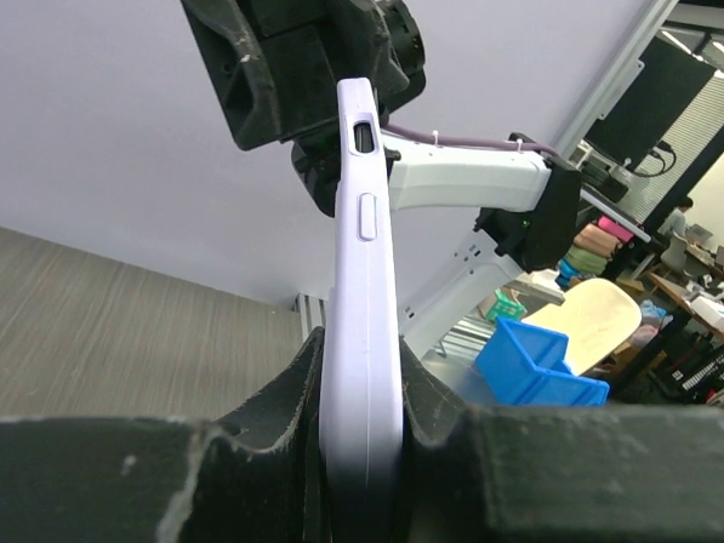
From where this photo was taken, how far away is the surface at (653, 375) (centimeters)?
339.9 centimeters from the camera.
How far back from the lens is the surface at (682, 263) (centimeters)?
Roughly 503.5 centimeters from the viewpoint.
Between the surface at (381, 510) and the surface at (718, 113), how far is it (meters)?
5.131 meters or so.
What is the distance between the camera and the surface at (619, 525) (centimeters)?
3.0 centimeters.
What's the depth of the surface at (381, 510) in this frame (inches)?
3.1 inches or so.
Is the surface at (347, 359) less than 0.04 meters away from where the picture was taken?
No.
